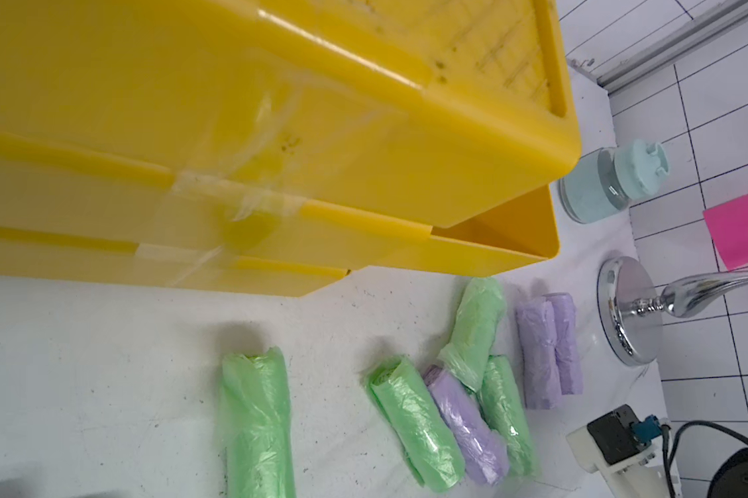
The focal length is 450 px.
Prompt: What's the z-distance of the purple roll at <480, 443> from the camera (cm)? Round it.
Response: about 38 centimeters

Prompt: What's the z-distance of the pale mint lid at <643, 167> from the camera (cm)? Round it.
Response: about 53 centimeters

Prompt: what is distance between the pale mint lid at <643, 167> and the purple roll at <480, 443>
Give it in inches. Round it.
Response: about 15 inches

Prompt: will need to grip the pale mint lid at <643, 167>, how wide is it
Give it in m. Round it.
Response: about 0.06 meters

